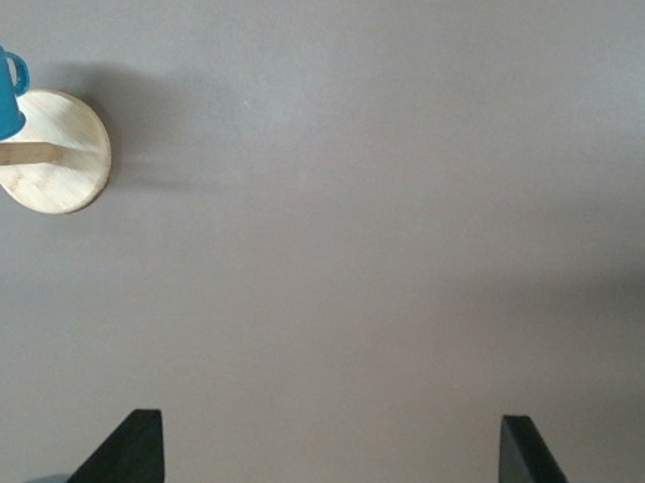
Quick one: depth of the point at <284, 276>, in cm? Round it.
63 cm
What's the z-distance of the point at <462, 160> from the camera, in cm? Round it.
58 cm
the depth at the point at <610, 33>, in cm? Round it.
53 cm
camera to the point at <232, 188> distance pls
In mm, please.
616 mm
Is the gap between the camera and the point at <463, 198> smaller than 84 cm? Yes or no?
Yes
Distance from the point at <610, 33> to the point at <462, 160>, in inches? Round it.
7 in
